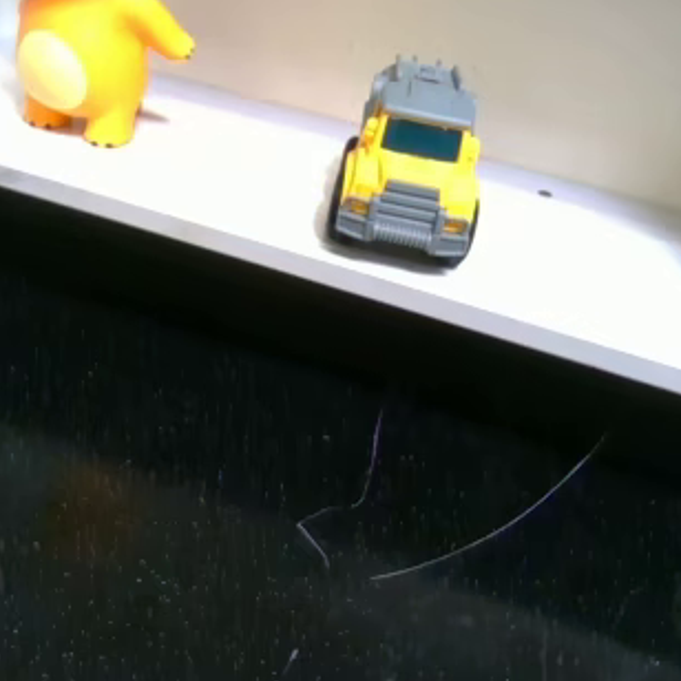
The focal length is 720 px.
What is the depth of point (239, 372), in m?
0.388
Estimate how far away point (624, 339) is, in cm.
29.5
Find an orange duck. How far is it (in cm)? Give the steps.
Pixel: (87, 45)
Opposite edges: (16, 53), (193, 53)
Apparent size = 193 - 16 = 177 px
True size ≈ 8.7 cm
Depth = focal length · true size / apparent size = 720 · 8.7 / 177 = 35.4 cm
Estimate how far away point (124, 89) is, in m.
0.363
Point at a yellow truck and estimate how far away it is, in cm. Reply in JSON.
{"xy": [412, 162], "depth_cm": 29.2}
